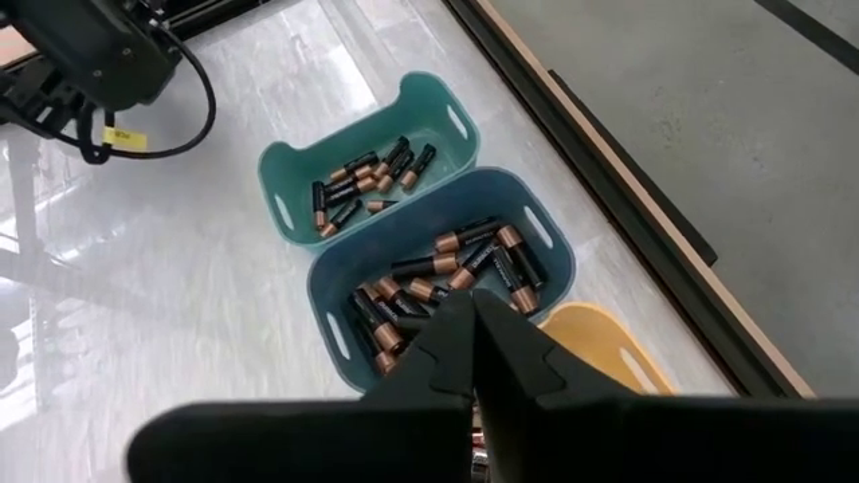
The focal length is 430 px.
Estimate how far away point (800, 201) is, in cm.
115.9
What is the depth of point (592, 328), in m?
0.251
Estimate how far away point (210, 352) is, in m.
0.336
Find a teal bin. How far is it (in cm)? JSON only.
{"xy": [427, 118], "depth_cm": 36.2}
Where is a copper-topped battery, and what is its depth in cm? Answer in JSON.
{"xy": [478, 230], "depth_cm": 32.0}
